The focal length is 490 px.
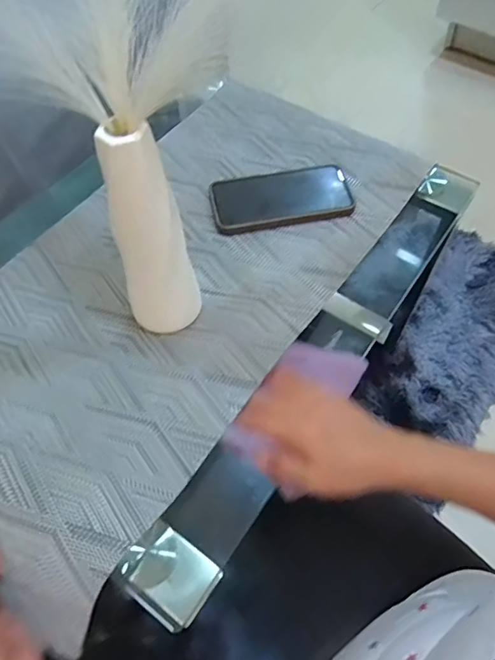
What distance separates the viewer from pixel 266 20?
1.60 meters

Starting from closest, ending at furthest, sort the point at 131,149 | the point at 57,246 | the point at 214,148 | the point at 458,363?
the point at 131,149 → the point at 57,246 → the point at 214,148 → the point at 458,363

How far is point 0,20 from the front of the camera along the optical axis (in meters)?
0.30

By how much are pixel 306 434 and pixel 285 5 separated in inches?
63.21

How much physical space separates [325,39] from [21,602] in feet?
5.57

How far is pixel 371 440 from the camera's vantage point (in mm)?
403

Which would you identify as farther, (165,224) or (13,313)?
(13,313)

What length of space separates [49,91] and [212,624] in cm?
65.2

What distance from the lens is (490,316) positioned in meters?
0.90

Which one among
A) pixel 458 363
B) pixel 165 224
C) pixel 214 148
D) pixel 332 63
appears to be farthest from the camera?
pixel 332 63

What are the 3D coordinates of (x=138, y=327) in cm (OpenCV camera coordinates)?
(-11.1, -0.2, 49.8)

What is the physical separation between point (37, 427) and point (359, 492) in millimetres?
284

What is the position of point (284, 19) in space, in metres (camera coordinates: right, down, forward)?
(0.121, -1.010, 1.584)

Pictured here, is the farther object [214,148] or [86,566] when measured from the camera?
[214,148]

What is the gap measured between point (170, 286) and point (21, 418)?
0.18 m

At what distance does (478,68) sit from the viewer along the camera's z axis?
1323 mm

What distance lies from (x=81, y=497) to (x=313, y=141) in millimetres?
510

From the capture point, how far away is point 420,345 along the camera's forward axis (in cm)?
87.5

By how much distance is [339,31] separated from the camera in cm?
153.0

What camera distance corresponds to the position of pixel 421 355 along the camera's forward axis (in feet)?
2.84

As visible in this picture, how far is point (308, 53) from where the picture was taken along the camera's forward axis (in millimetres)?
1616

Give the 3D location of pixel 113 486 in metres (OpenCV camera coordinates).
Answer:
(-0.110, 0.129, 0.402)

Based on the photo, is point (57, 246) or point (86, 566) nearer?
point (86, 566)
